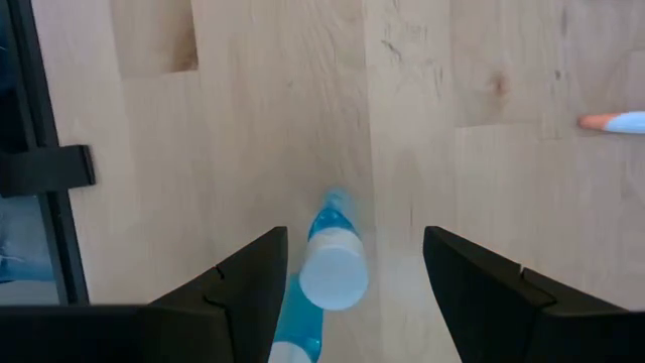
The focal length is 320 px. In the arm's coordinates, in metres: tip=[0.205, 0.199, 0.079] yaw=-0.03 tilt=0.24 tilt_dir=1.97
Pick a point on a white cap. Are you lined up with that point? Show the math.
White cap: pixel (335, 273)
Where the gripper would land: (355, 225)
Gap right in the image: about -0.008 m
Gap up in the image: about -0.014 m
Image right, in the arm's axes = (cos(yaw), sin(yaw)) = (cos(-0.03), sin(-0.03)) = (1.000, -0.030)
Image up, in the arm's axes = (-sin(yaw), cos(yaw)) = (0.030, 1.000)
Move = gap right * image right + gap up * image up = -0.008 * (1.000, -0.030) + (-0.014) * (0.030, 1.000) = (-0.008, -0.014) m
New position = tip + move = (0.205, 0.199) + (-0.008, -0.014) = (0.197, 0.185) m
Length of the move = sqrt((-0.008)^2 + (-0.014)^2) = 0.016 m
Lined up (within 0.02 m)? 0.016 < 0.02, so yes
